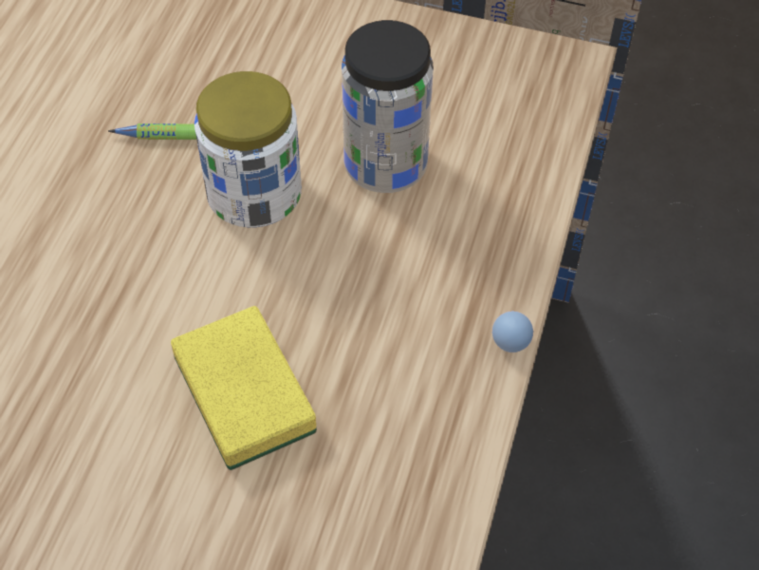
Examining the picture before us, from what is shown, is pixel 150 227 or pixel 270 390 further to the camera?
pixel 150 227

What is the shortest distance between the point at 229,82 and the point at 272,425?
28.3 cm

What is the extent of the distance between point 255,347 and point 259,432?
0.246 ft

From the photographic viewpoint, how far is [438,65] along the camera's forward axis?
1171 mm

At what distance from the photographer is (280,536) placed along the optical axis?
35.43 inches

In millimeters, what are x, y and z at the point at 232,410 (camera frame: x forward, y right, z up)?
(929, -110, -95)

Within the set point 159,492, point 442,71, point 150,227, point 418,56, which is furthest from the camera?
point 442,71

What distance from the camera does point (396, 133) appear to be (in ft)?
3.32

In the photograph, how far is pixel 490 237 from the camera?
3.465 feet

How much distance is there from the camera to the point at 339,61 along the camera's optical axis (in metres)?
1.17

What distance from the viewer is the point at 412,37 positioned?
3.250 ft

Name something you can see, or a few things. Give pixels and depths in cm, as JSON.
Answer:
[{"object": "sponge", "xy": [244, 387], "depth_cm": 94.1}]

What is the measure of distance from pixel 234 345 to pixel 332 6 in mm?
415

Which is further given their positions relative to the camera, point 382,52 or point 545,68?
point 545,68

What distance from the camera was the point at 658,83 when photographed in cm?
209.8

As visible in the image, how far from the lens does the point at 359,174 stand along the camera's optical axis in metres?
1.07

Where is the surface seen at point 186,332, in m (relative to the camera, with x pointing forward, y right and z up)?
(0.999, -0.156, -0.038)

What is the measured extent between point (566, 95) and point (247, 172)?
1.094ft
